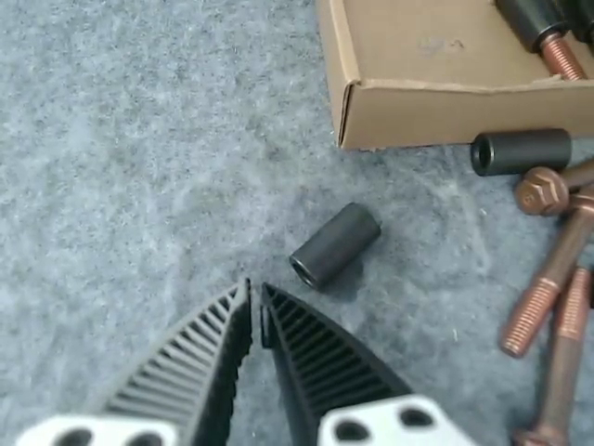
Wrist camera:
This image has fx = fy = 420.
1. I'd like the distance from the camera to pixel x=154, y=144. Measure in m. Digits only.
0.19
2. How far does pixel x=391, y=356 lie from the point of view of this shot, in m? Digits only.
0.15
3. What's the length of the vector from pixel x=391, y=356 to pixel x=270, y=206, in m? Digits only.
0.08
